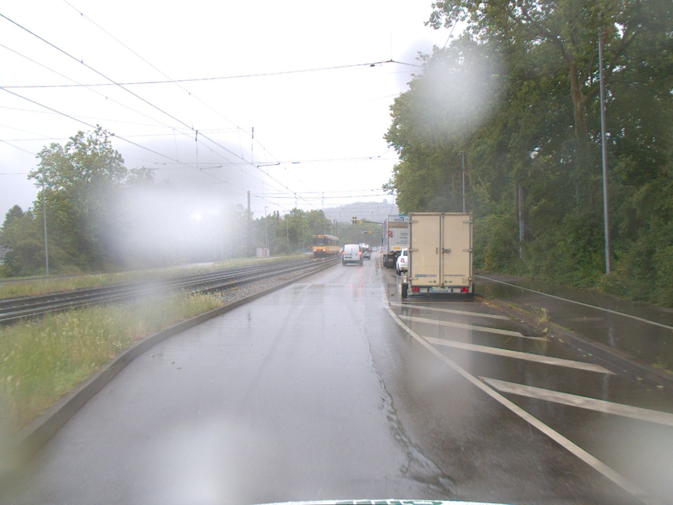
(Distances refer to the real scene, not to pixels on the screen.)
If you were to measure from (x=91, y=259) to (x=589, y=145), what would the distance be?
5478 centimetres

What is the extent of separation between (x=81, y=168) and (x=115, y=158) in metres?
3.47

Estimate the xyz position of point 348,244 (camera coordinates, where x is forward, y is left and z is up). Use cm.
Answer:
(5903, -107, 65)

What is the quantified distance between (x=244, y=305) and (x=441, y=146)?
35239 millimetres

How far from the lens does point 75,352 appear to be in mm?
8174

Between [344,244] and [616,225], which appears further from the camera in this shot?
[344,244]

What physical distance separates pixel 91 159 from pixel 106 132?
4.42 meters

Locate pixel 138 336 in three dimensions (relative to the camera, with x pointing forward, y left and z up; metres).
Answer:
(10.62, 3.06, -1.24)

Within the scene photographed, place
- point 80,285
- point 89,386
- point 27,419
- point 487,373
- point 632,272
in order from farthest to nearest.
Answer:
point 80,285
point 632,272
point 487,373
point 89,386
point 27,419

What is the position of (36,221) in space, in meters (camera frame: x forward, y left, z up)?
(66.89, 29.18, 2.83)

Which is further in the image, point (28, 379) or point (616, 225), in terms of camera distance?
point (616, 225)

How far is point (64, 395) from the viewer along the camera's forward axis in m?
6.45

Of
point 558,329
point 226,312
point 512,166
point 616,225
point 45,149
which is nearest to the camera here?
point 558,329

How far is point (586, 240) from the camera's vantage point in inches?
964

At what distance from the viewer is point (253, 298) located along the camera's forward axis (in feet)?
65.0

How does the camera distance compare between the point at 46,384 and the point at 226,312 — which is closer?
the point at 46,384

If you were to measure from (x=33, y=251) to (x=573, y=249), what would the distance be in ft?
167

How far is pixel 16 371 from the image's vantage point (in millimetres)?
6747

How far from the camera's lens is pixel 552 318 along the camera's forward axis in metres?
13.4

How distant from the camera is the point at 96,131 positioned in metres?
69.2

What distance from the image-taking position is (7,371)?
21.4ft

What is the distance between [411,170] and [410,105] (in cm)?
2396

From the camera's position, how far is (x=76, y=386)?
6.87 metres
